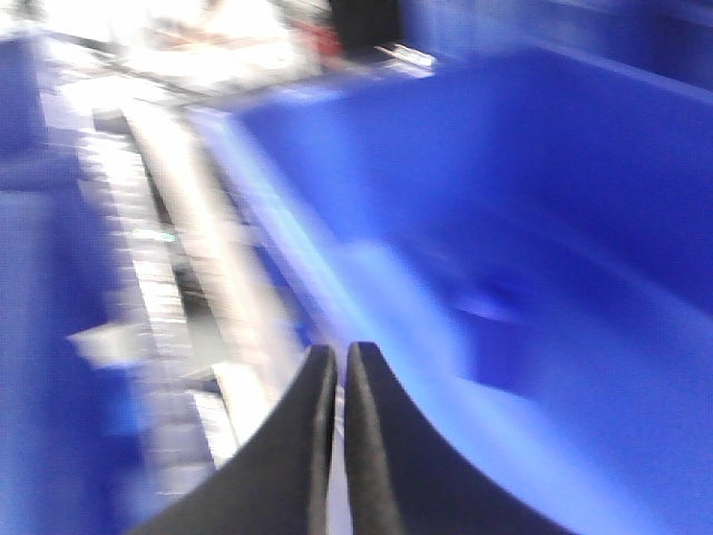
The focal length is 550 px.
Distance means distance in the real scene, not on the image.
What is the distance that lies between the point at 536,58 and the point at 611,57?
0.174m

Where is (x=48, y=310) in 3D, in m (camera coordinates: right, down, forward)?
(-0.165, 0.037, 0.313)

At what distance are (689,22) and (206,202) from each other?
1.939 feet

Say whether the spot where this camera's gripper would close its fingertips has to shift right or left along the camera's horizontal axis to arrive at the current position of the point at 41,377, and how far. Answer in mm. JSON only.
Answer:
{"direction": "left", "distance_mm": 138}

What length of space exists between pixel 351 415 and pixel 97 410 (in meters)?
0.323

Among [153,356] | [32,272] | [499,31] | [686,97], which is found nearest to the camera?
[32,272]

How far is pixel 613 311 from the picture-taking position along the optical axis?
0.474 metres

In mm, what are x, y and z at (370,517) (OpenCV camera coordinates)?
(4, 38, 77)

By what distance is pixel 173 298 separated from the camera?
1.802 feet

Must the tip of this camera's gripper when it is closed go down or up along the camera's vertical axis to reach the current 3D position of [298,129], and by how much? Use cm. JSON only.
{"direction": "up", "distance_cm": 13.1}

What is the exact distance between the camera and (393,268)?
0.549 metres

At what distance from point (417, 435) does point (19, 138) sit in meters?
0.852

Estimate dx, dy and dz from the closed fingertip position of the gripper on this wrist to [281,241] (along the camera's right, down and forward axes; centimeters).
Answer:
(-3.6, -3.2, 20.3)

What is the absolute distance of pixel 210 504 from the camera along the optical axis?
0.210 feet

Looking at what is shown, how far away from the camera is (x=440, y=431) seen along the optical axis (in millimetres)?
213

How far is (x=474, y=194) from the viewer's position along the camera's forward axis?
0.597m

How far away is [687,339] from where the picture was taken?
44.0 centimetres

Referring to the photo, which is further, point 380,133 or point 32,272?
point 380,133

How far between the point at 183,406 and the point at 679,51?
677mm

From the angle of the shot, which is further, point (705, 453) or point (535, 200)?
point (535, 200)

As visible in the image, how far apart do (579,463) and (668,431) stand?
0.225 feet

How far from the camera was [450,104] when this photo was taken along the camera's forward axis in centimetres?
53.3

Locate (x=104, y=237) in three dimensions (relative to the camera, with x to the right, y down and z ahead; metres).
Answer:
(-0.204, -0.006, 0.474)

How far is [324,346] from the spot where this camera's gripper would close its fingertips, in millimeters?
9

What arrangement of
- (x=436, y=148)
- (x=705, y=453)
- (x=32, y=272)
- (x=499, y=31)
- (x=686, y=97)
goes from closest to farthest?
(x=32, y=272) → (x=705, y=453) → (x=686, y=97) → (x=436, y=148) → (x=499, y=31)

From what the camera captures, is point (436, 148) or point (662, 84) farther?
point (436, 148)

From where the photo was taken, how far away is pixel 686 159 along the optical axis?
0.441m
